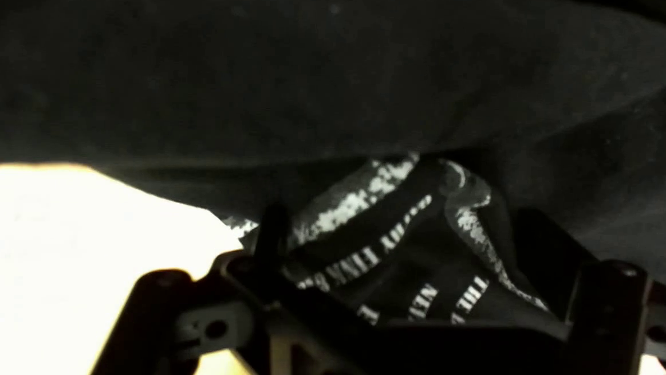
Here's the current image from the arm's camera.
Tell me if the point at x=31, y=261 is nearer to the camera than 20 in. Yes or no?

Yes

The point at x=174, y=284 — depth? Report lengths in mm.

103 mm

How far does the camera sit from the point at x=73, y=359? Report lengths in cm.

21 cm

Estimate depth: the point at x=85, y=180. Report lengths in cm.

16 cm

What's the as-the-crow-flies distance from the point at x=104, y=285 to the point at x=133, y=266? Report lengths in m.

0.02 m

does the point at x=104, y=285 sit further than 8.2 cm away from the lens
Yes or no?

Yes

